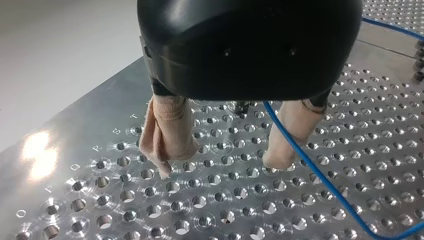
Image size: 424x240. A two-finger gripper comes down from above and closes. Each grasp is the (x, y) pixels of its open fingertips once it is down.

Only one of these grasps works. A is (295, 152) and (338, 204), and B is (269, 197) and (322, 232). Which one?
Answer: A

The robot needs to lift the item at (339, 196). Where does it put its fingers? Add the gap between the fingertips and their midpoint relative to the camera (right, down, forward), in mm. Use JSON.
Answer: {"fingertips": [[267, 158], [376, 212]], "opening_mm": 76, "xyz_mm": [69, 37, 203]}

